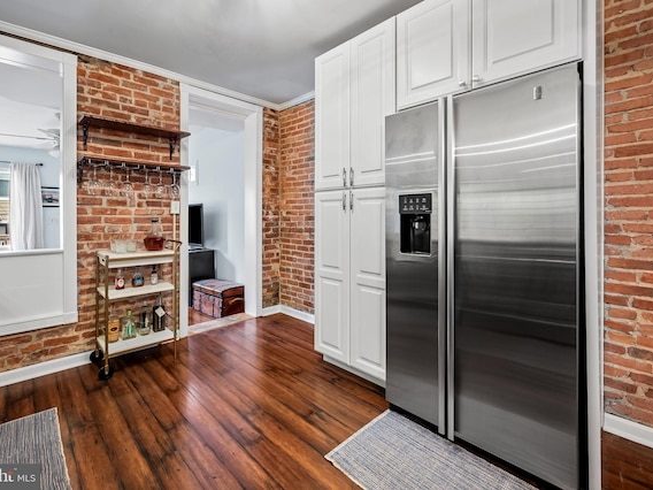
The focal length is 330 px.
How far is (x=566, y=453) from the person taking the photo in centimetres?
139

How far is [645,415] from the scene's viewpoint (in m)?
1.74

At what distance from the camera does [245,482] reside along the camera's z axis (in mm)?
1552

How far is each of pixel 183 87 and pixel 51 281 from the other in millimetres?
2108

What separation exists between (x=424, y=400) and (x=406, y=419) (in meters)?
0.21

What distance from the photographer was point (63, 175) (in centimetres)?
270

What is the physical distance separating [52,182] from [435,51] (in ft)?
25.3

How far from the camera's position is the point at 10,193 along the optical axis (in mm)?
6178

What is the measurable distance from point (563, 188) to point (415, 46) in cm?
123

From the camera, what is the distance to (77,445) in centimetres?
181

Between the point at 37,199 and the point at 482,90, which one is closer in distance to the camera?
the point at 482,90

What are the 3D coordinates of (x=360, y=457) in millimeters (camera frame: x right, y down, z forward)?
(174, 1083, 1705)

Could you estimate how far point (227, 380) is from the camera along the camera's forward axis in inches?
100

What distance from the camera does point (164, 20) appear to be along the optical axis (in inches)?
93.8

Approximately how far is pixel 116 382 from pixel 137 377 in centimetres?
13

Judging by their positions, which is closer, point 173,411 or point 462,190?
point 462,190

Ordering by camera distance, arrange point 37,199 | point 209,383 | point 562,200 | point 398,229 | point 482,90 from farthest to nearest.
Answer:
point 37,199
point 209,383
point 398,229
point 482,90
point 562,200

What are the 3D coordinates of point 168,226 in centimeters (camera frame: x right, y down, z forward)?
(-155, -19, 330)

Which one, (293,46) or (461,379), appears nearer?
(461,379)

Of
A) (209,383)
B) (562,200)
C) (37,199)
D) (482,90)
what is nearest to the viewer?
(562,200)

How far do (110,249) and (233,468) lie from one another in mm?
2170

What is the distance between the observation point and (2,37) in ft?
7.97

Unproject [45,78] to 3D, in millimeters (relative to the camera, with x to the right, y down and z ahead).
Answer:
(-2570, -1520, 3081)
